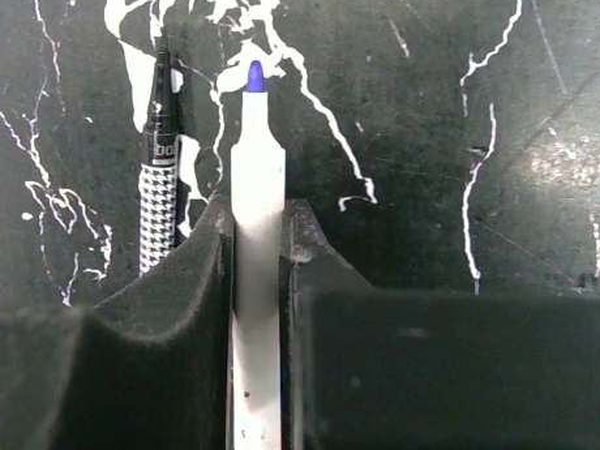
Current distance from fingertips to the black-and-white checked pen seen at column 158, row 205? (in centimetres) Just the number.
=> 3.3
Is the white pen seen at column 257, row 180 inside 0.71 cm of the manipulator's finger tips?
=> No.
